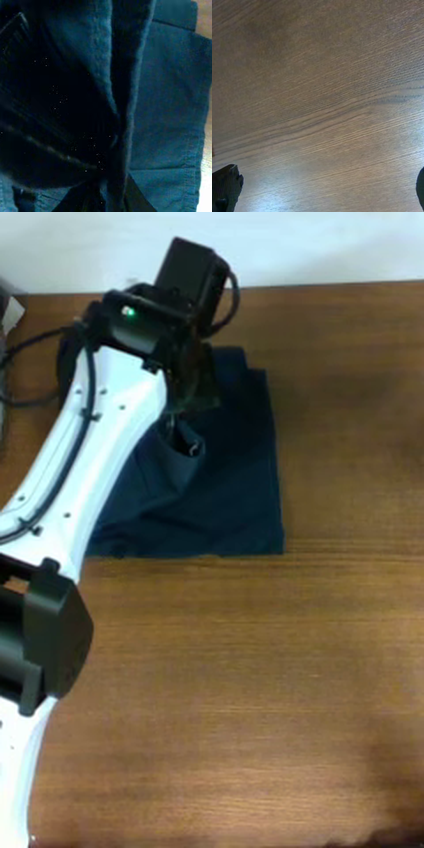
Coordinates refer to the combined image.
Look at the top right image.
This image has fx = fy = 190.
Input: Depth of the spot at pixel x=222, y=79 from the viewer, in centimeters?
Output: Its depth is about 28.3 centimeters.
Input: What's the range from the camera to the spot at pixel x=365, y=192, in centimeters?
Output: Estimated at 27.8 centimeters.
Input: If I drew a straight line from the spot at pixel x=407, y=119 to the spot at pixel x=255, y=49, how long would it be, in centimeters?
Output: The distance is about 21.8 centimeters.
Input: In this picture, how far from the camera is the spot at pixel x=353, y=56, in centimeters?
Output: I'd say 23.3 centimeters.
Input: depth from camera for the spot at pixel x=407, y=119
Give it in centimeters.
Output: I'd say 23.7 centimeters.
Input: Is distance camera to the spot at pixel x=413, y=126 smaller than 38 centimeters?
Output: yes
